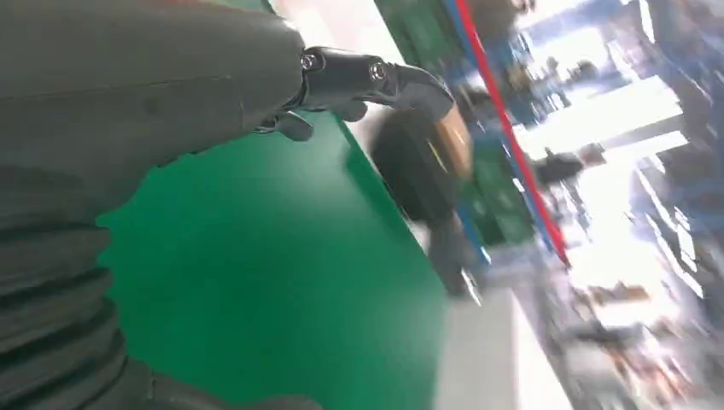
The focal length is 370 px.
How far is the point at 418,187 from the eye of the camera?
0.784 meters
